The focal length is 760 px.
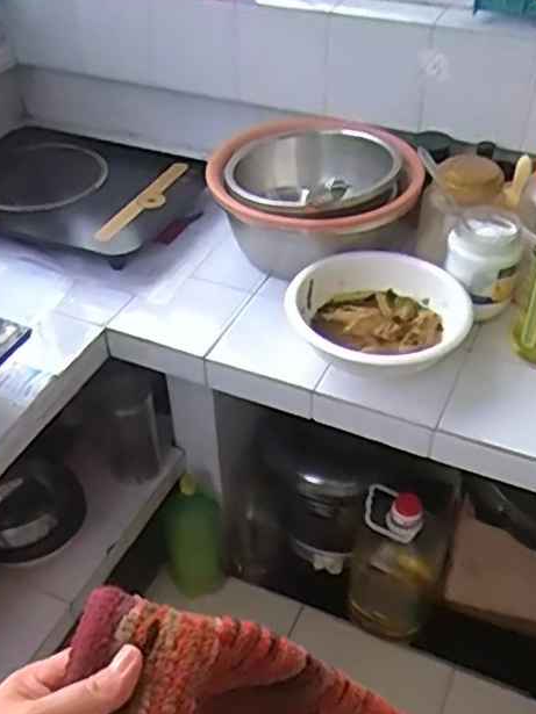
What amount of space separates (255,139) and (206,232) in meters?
0.156

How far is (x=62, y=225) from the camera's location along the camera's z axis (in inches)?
45.70

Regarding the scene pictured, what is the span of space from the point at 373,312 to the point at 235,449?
0.475 meters

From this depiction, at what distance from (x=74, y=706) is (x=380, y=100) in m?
0.996

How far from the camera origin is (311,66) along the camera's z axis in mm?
1158

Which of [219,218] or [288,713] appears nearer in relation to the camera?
[288,713]

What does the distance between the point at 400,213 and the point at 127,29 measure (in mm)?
575

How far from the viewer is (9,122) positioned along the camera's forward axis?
1.411 meters

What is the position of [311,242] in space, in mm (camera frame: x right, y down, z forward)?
(57, -153, 1022)

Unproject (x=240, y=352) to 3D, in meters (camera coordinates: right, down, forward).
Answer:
(-0.038, -0.006, 1.024)

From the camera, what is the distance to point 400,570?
4.235 feet

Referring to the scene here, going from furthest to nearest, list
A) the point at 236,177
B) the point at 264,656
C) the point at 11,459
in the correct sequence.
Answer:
1. the point at 236,177
2. the point at 11,459
3. the point at 264,656

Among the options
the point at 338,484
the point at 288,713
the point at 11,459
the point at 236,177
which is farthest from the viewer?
the point at 338,484

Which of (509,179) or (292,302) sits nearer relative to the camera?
(292,302)

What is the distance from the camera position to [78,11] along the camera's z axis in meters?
1.250

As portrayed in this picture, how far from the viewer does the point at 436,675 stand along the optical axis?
1.355 m

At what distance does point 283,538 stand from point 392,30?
2.901 ft

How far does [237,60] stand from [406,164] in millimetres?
347

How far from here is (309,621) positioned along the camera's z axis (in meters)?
1.455

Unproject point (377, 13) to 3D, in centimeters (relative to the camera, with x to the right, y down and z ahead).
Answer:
(15.2, -47.9, 108.7)

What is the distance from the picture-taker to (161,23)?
1.232 m

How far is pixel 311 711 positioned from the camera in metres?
0.458

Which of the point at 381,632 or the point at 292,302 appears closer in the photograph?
the point at 292,302
